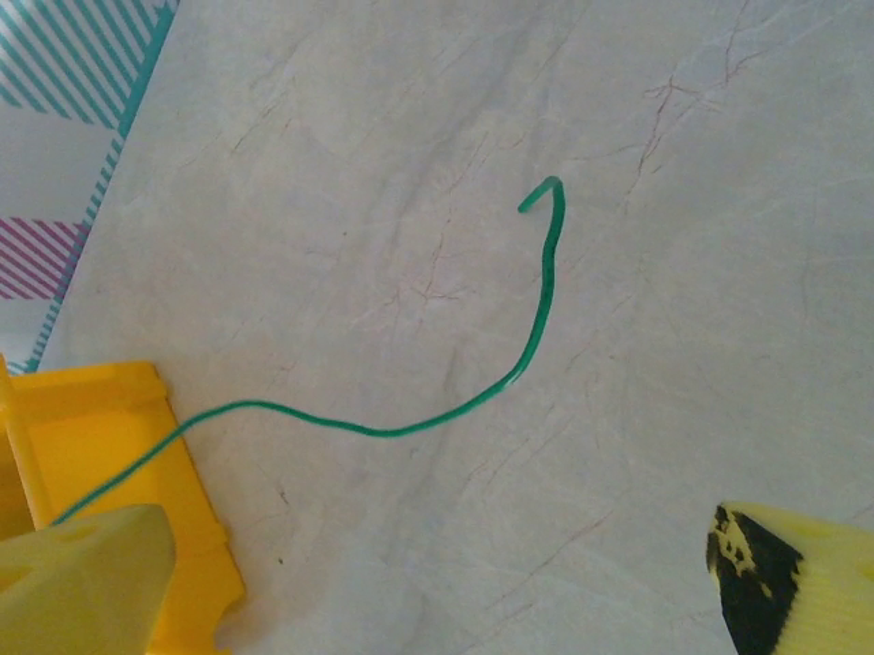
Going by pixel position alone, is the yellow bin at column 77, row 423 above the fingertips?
yes
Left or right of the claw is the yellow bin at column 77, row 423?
left
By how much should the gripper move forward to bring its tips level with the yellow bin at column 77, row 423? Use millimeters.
148
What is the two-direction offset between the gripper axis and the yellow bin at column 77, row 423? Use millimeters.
left: 178; down: 87
